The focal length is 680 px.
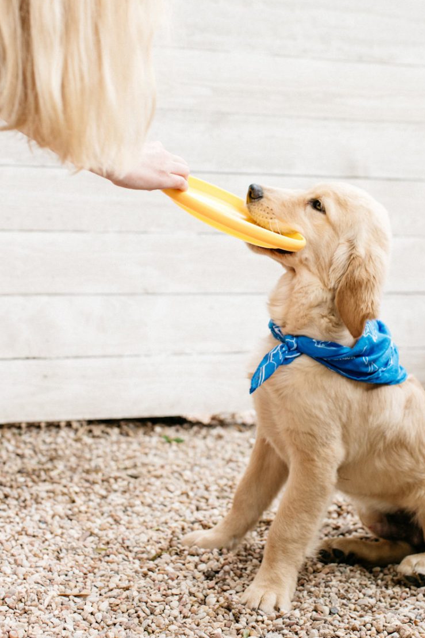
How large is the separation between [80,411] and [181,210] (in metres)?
1.10

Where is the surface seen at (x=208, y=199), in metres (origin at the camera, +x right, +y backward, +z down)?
(-0.01, -2.16, -0.38)

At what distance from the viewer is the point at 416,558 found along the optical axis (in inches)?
88.3

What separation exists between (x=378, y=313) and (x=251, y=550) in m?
1.00

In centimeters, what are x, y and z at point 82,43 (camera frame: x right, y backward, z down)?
(-24, -128, -52)

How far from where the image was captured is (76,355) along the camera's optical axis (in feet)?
10.8

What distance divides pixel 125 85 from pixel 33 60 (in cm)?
19

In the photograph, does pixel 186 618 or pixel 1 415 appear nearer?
pixel 186 618

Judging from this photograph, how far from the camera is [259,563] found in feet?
7.66

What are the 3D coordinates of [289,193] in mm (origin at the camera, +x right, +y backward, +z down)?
(250, -2214, -406)

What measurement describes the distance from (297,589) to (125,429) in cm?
150

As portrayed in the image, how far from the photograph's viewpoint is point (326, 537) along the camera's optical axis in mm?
2549

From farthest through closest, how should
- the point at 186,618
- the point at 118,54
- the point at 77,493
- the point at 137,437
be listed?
the point at 137,437
the point at 77,493
the point at 186,618
the point at 118,54

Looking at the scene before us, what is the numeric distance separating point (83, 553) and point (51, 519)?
282 millimetres

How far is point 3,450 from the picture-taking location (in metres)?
3.12

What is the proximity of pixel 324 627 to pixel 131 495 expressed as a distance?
1.08 m

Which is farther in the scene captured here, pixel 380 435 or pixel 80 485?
pixel 80 485

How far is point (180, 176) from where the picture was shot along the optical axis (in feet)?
6.33

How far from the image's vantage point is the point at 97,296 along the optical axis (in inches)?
129

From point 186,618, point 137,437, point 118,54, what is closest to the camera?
point 118,54

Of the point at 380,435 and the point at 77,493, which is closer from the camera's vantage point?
the point at 380,435

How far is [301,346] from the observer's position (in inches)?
83.2

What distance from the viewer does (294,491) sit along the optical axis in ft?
6.79
